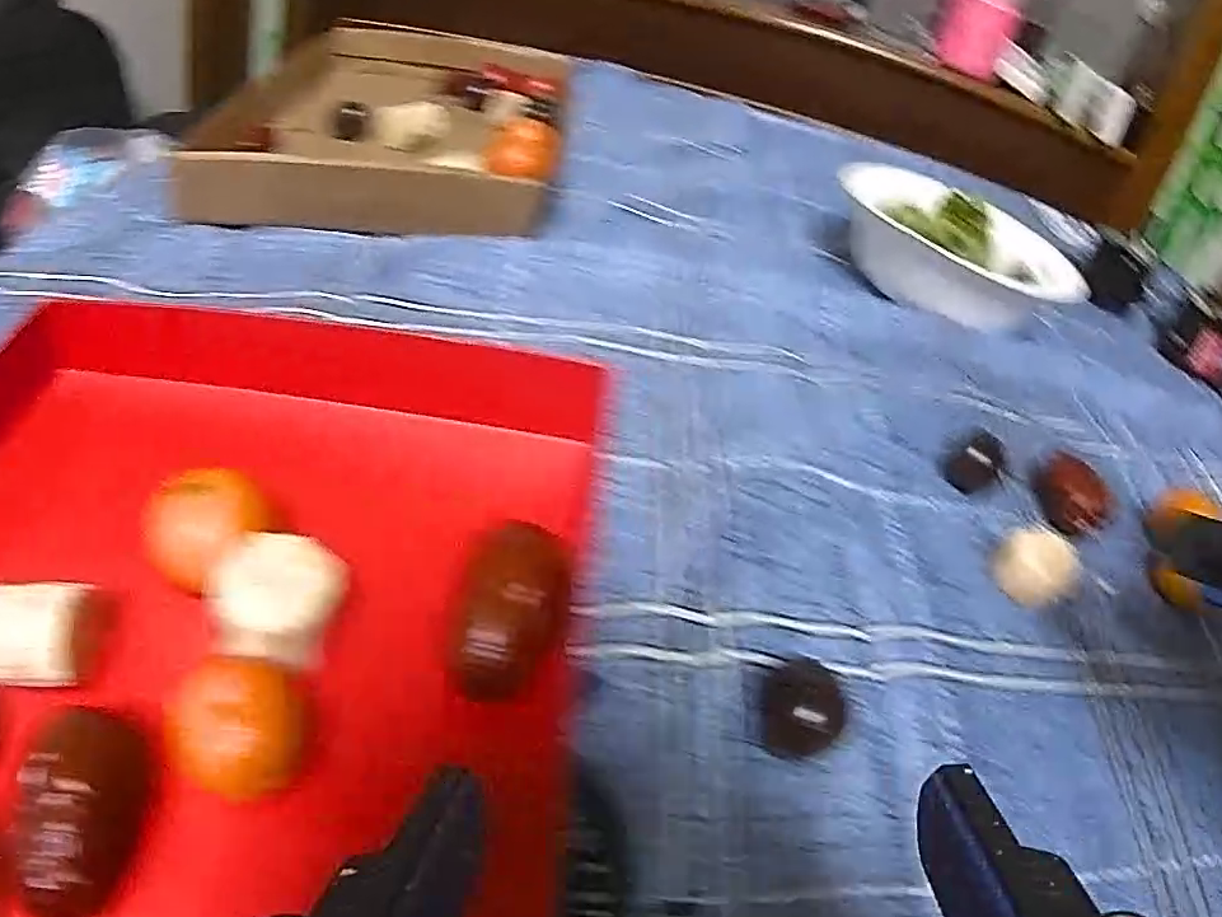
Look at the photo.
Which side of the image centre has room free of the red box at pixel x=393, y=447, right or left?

right

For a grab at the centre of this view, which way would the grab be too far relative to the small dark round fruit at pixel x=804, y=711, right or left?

left

